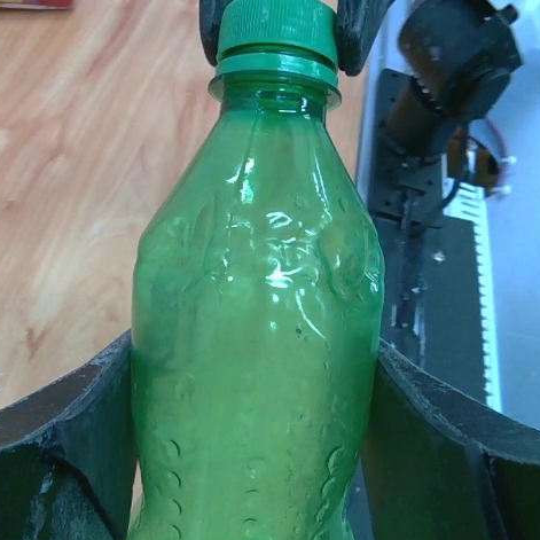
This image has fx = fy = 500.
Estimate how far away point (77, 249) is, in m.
0.361
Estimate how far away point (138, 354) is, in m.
0.108
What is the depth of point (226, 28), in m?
0.105
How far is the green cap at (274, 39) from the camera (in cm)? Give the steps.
Physical size ≈ 2.5 cm
Opposite edges: (220, 37), (334, 43)
Size in pixels = √((334 − 220)² + (43 − 37)²) = 114 px
Distance = focal length × physical size / size in pixels = 500 × 2.5 / 114 = 11.0 cm
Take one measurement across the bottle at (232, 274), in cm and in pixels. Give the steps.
Physical size ≈ 5.3 cm
Opposite edges: (134, 272), (381, 279)
Size in pixels = √((381 − 134)² + (279 − 272)²) = 247 px
